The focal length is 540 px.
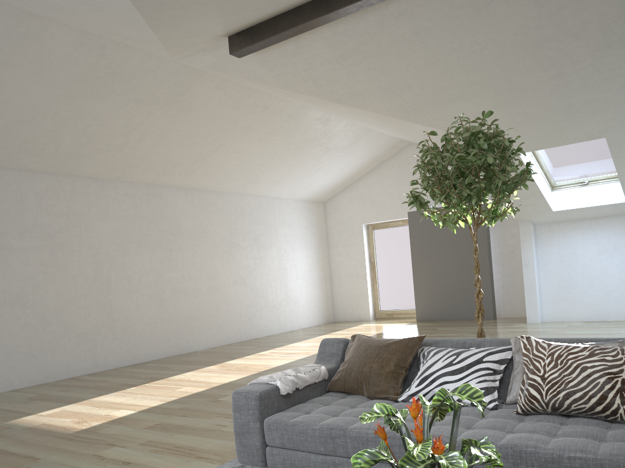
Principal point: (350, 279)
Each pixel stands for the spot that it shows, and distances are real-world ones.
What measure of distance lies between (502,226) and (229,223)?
512cm

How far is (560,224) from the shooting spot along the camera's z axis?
351 inches

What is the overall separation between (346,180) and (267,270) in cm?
272

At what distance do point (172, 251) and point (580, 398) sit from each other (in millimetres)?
7717

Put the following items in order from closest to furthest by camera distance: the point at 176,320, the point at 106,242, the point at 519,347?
1. the point at 519,347
2. the point at 106,242
3. the point at 176,320

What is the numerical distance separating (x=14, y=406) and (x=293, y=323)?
20.0 ft

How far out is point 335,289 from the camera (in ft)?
41.0

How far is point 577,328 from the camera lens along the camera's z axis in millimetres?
7994

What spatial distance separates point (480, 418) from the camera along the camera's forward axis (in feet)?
8.10

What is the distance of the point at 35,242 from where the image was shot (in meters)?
7.06

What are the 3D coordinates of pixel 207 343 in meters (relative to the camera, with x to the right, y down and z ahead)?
(-2.46, 1.12, 9.37)

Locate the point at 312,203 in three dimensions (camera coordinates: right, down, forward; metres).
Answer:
(-0.85, -1.68, 12.14)

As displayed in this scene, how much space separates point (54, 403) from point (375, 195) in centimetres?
778

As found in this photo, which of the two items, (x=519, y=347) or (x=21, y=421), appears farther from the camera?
(x=21, y=421)

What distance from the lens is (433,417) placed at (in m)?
1.33

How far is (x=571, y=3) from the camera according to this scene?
15.6 feet

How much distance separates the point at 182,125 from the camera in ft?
24.4

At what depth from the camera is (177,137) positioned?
7663 mm

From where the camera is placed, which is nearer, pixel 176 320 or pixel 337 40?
pixel 337 40

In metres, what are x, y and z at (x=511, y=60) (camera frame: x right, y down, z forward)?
(1.64, -2.23, 5.53)

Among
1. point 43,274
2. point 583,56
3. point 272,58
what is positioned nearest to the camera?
point 583,56

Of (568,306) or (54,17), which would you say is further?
(568,306)

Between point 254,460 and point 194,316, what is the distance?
264 inches
